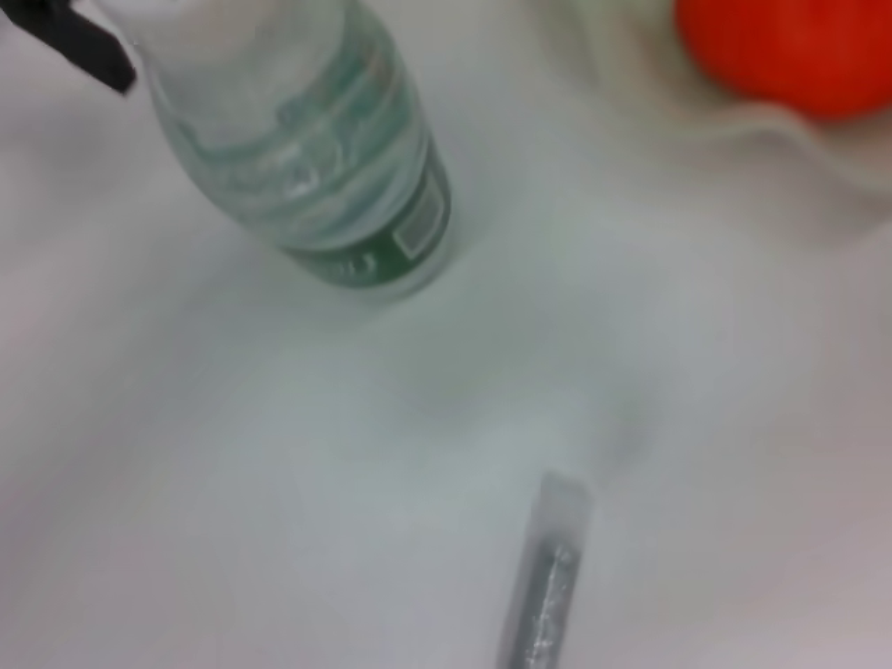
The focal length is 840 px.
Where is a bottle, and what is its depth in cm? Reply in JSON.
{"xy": [286, 98], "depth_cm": 16.8}
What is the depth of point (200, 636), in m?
0.29
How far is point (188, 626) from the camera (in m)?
0.29
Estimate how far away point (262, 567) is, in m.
0.29
